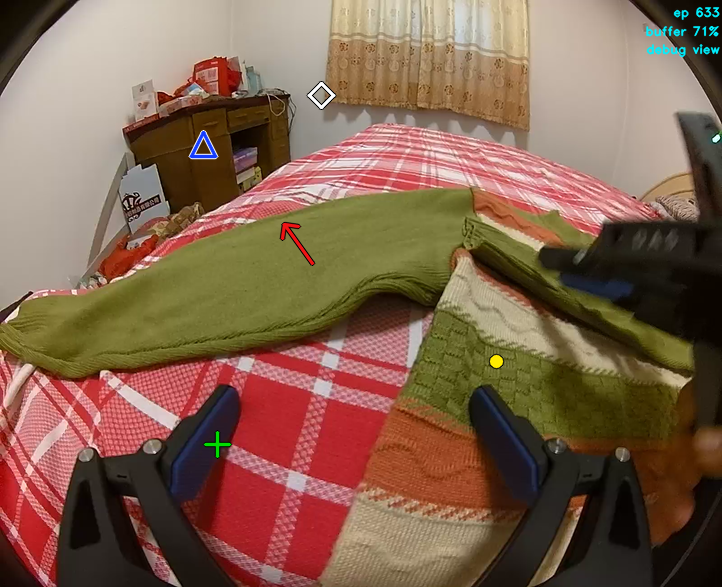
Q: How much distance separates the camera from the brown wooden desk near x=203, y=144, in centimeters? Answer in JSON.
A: {"answer_cm": 107}
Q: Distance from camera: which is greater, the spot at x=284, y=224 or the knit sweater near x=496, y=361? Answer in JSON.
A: {"answer": "spot at x=284, y=224"}
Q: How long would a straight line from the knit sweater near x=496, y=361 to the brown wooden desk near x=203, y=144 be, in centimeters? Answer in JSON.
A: {"answer_cm": 152}
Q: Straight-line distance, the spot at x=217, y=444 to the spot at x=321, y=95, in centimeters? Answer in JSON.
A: {"answer_cm": 231}
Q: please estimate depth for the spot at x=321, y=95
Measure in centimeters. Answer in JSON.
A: {"answer_cm": 165}
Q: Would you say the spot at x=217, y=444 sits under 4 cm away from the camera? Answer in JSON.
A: {"answer": false}
